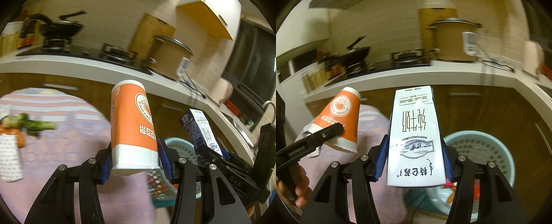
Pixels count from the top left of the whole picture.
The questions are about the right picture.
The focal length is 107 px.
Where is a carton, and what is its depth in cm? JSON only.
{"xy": [415, 136], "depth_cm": 10.5}
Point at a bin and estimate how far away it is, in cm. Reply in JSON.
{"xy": [488, 146], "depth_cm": 28.2}
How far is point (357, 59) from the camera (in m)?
0.592
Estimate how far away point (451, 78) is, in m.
0.347
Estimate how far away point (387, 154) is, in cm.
9.6
